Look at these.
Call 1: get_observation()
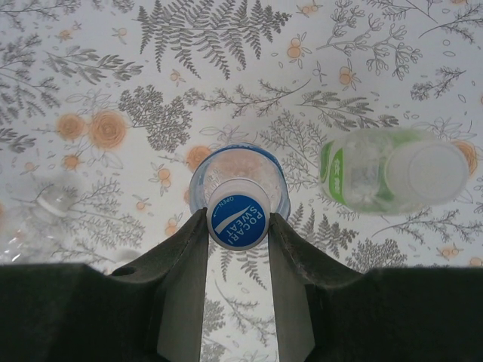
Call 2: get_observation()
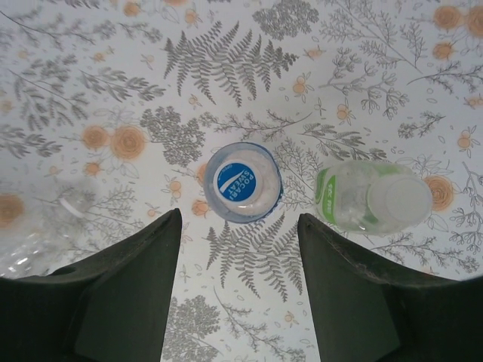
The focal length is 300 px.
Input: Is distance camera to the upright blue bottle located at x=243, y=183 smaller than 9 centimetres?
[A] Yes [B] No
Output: [B]
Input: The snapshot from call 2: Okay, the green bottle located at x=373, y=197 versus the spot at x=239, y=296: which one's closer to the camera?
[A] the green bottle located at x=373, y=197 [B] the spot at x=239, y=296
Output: [A]
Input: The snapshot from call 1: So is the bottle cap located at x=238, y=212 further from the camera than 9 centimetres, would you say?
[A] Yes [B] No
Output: [A]
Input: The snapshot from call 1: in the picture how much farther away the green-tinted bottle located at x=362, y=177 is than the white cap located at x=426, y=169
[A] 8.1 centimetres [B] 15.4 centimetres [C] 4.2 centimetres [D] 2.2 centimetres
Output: [C]
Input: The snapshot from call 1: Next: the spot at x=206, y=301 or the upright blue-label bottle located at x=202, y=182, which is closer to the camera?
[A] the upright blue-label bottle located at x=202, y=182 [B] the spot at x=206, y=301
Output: [A]
